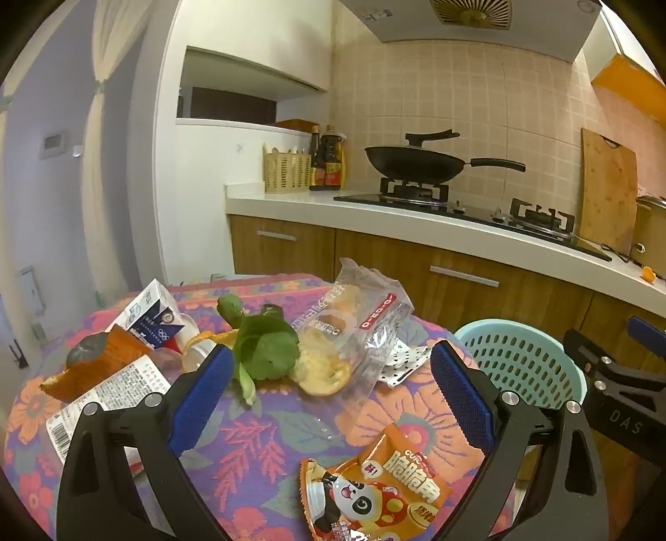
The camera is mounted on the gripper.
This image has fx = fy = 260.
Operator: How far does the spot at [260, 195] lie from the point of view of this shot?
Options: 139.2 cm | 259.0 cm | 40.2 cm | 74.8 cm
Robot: 74.8 cm
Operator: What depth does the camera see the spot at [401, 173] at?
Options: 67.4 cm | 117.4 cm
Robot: 67.4 cm
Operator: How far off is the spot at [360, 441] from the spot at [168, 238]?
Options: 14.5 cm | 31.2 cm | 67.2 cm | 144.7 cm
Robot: 67.2 cm
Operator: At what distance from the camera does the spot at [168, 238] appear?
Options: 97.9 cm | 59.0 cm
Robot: 59.0 cm
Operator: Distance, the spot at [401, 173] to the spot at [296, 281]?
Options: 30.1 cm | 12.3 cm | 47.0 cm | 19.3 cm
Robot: 47.0 cm
